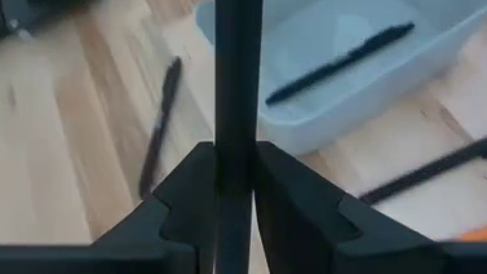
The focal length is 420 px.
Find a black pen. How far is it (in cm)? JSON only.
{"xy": [397, 31], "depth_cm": 36.9}
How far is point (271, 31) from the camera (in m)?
0.409
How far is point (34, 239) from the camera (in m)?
0.366
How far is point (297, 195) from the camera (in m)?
0.075
